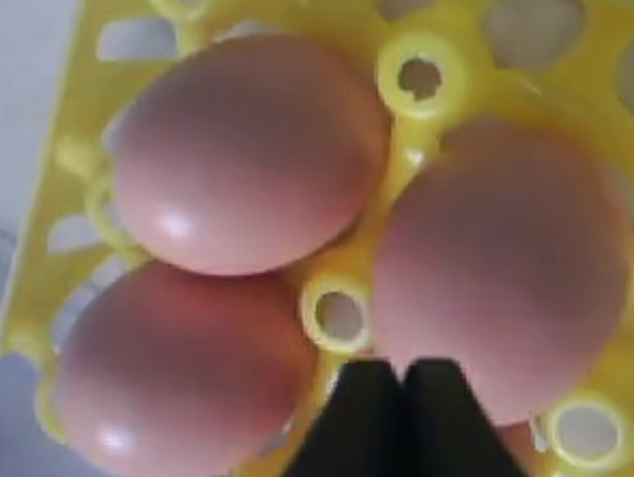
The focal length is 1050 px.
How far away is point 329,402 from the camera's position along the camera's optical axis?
10.6cm

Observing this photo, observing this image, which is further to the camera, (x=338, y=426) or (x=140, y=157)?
(x=140, y=157)

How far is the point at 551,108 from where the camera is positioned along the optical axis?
0.173m

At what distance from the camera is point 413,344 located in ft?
0.545

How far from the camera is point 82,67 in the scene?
0.222 metres

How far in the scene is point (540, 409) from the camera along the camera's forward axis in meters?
0.170

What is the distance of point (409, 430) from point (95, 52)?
14.4cm

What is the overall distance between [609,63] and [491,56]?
0.065ft

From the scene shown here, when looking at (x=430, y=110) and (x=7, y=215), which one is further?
(x=7, y=215)

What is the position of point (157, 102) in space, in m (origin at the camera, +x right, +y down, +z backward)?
(-0.026, -0.023, -0.176)

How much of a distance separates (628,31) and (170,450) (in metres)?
0.107

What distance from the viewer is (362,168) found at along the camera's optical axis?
0.593ft

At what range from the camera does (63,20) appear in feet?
0.818

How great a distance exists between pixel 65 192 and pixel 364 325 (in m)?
0.081

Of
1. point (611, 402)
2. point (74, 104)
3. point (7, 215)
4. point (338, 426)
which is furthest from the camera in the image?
point (7, 215)

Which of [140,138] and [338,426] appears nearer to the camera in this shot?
[338,426]

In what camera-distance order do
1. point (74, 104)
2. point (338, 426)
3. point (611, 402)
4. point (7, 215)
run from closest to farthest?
point (338, 426), point (611, 402), point (74, 104), point (7, 215)

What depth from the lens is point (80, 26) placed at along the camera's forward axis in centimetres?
21.7

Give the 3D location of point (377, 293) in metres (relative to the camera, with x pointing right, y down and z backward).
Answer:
(0.010, 0.009, -0.171)

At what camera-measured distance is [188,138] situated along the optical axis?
172 millimetres

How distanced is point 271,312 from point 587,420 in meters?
0.060

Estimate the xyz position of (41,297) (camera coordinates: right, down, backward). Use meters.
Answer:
(-0.062, 0.013, -0.247)

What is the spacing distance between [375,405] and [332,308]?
0.091 meters
